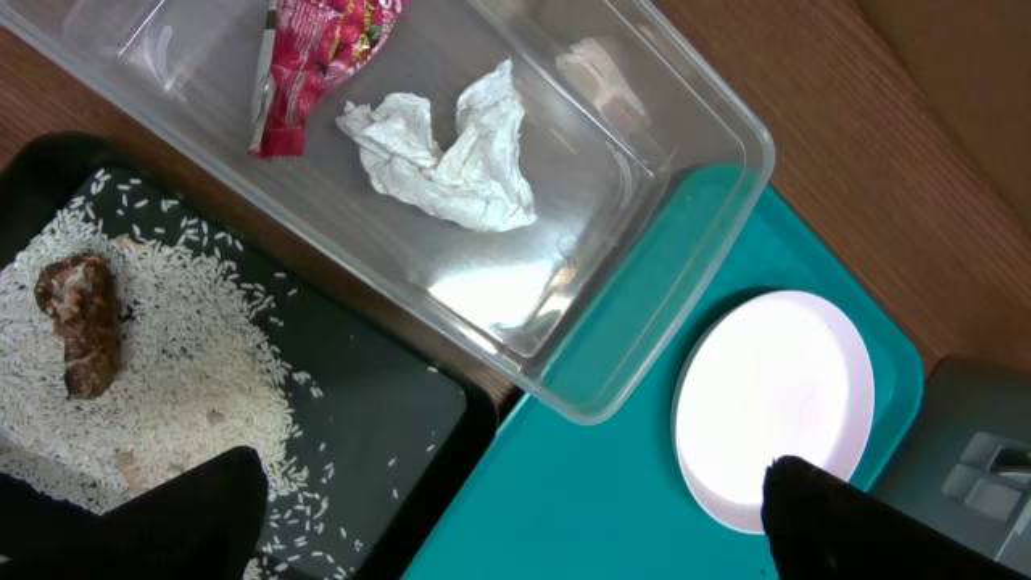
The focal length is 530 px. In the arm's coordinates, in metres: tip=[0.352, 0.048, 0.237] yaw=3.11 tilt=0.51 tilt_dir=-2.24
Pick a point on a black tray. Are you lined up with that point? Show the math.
Black tray: at (395, 410)
Going straight down, the gripper lands at: (393, 324)
Gap right in the image ≈ 0.002 m
Gap up in the image ≈ -0.054 m
Image right, in the arm's axes = (cos(yaw), sin(yaw)) = (cos(3.11), sin(3.11)) = (-1.000, 0.032)
Image up, in the arm's axes = (-sin(yaw), cos(yaw)) = (-0.032, -1.000)
Move = gap right × image right + gap up × image up = 0.002 × (-1.000, 0.032) + (-0.054) × (-0.032, -1.000) = (0.000, 0.054) m
New position = tip + move = (0.352, 0.048) + (0.000, 0.054) = (0.352, 0.102) m
Length of the move = √(0.000² + 0.054²) = 0.054 m
Lined up (within 0.02 m)? 0.054 ≥ 0.02, so no
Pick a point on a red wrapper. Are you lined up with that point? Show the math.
Red wrapper: at (327, 34)
Going straight down, the gripper lands at: (393, 324)
Gap right in the image ≈ -0.037 m
Gap up in the image ≈ 0.160 m
Image right, in the arm's axes = (cos(yaw), sin(yaw)) = (cos(3.11), sin(3.11)) = (-1.000, 0.032)
Image up, in the arm's axes = (-sin(yaw), cos(yaw)) = (-0.032, -1.000)
Move = gap right × image right + gap up × image up = -0.037 × (-1.000, 0.032) + 0.160 × (-0.032, -1.000) = (0.032, -0.161) m
New position = tip + move = (0.352, 0.048) + (0.032, -0.161) = (0.384, -0.113) m
Length of the move = √(0.032² + (-0.161)²) = 0.164 m
Lined up (within 0.02 m)? 0.164 ≥ 0.02, so no
